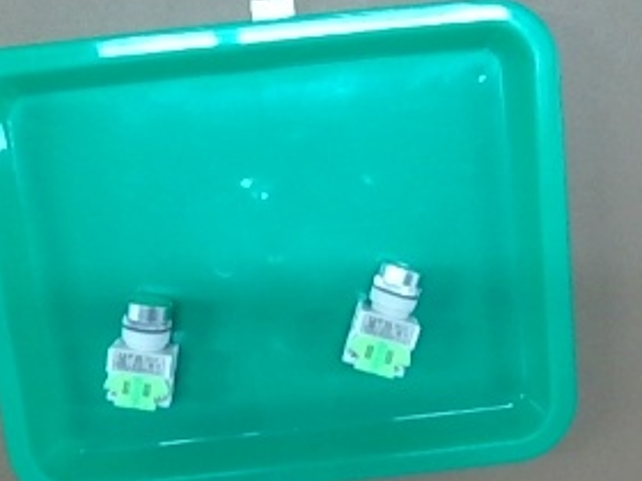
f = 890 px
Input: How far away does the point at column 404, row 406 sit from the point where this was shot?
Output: That's 53.8 cm.
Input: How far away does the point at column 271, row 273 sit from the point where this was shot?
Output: That's 52.5 cm.
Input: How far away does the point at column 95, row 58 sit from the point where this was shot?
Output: That's 48.0 cm.
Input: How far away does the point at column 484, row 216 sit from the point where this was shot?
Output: That's 52.3 cm.
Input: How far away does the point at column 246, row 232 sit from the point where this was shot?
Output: That's 52.1 cm.
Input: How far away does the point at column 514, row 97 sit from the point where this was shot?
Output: That's 50.5 cm.
